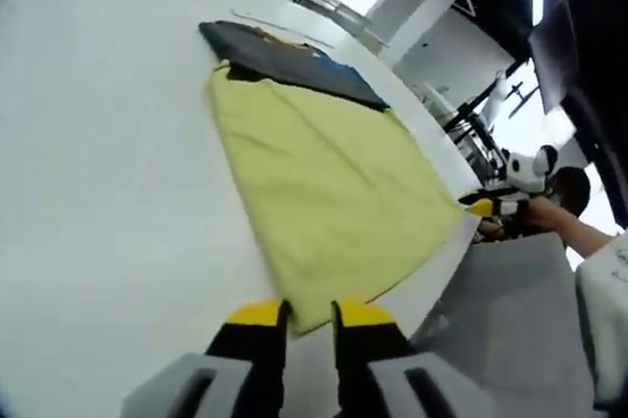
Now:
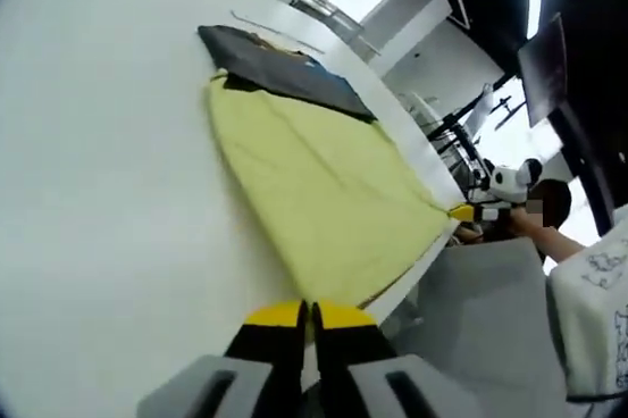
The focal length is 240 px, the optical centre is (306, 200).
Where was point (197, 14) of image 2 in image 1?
[197, 12]
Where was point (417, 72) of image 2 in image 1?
[426, 62]
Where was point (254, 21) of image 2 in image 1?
[257, 17]
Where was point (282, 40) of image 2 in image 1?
[287, 34]
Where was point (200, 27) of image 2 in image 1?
[201, 24]
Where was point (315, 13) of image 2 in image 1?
[319, 8]
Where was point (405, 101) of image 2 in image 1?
[418, 92]
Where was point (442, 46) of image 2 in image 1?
[450, 34]
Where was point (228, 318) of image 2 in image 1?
hidden
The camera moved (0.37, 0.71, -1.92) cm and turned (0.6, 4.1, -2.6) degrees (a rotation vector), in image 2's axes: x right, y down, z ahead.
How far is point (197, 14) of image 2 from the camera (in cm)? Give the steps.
In image 1: (197, 12)
Lens distortion: too large to triangulate
Estimated depth ≈ 29.6 cm
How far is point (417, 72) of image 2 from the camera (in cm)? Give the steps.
In image 1: (426, 62)
Lens distortion: too large to triangulate
Estimated depth ≈ 430.8 cm
